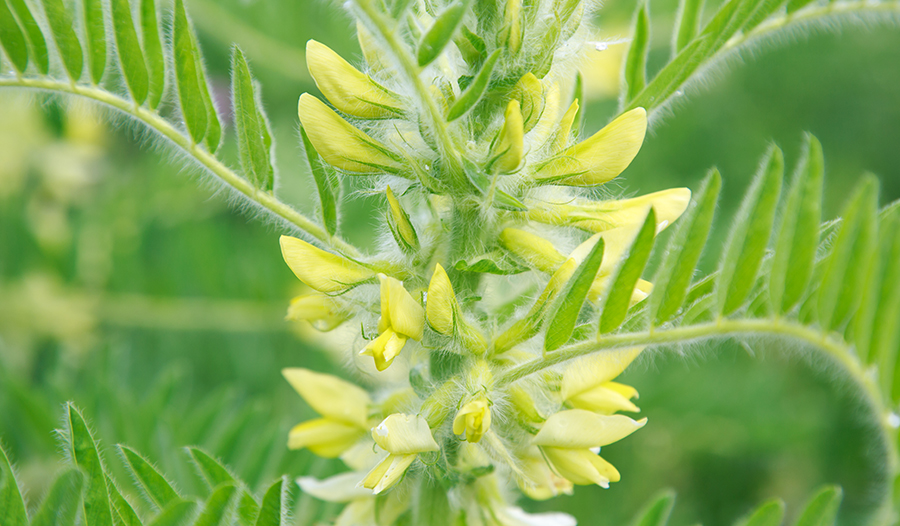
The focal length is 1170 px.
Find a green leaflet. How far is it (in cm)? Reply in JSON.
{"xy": [797, 231], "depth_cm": 18.8}
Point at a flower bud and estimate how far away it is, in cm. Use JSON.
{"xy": [597, 154], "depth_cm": 20.0}
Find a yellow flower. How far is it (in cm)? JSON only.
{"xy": [617, 212], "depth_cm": 20.7}
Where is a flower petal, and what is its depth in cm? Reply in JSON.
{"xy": [322, 266], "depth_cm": 20.4}
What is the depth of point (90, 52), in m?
0.21
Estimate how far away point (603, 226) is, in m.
0.21
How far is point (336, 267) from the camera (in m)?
0.20
